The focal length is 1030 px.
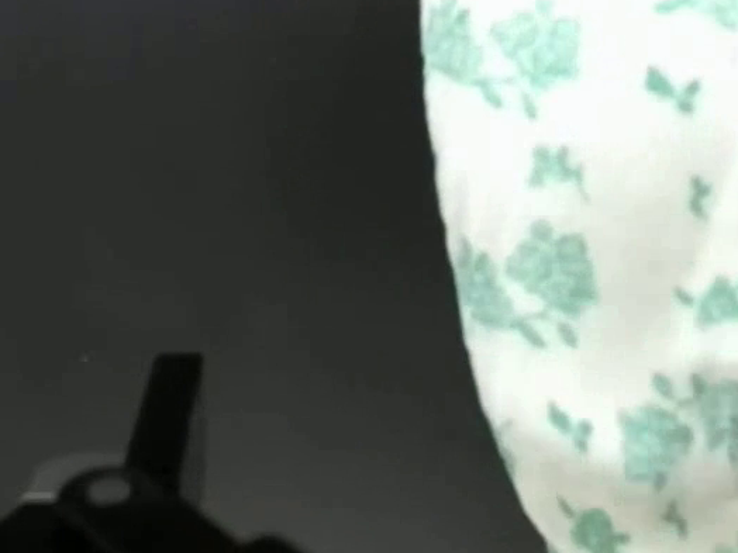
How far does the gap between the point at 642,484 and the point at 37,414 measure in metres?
0.128

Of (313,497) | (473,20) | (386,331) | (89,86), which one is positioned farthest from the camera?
(313,497)

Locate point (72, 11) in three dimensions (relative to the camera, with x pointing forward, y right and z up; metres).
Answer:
(0.182, -0.053, 0.048)

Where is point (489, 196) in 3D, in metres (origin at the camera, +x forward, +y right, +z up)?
(0.165, 0.019, 0.013)

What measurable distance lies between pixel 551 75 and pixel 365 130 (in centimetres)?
4.4

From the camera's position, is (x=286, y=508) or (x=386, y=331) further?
(x=286, y=508)

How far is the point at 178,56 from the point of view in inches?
7.28

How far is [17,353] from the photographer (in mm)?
215

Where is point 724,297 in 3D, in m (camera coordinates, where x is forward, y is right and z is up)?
(0.158, 0.053, -0.003)

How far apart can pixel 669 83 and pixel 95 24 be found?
0.324ft

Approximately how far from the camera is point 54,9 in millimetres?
182

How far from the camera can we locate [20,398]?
8.69 inches

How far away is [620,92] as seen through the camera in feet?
0.502

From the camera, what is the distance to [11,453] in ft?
0.747

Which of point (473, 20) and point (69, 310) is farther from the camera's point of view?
point (69, 310)

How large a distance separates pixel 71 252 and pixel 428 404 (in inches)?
3.14

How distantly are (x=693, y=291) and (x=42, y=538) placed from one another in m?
0.100

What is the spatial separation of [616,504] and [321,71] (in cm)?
9.0

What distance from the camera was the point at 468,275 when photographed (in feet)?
0.565

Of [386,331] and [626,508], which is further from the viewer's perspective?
[386,331]

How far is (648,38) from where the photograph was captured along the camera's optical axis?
0.151 m

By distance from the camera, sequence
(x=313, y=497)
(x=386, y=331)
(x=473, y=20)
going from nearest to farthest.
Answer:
(x=473, y=20) → (x=386, y=331) → (x=313, y=497)

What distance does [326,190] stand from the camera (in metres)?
0.196
